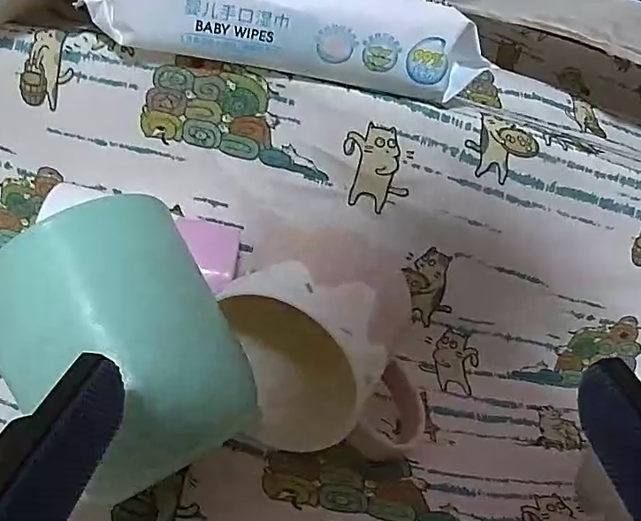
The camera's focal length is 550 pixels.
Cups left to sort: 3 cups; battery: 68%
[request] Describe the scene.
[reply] A mint green cup and a pale mug with a pink handle lie close together on a cloth printed with cartoon cats. A pack of baby wipes rests at the top, and a pink object is partly hidden behind the cups. Two dark gripper fingers reach in from the lower edges.
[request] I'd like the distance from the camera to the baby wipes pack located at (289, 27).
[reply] 9.8 inches
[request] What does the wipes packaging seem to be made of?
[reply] Soft plastic film
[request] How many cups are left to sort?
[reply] 3 cups
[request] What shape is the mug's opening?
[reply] Round
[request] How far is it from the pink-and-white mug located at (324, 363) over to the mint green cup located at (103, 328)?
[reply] 3.6 inches
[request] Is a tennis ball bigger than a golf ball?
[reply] Yes, a tennis ball is bigger than a golf ball.
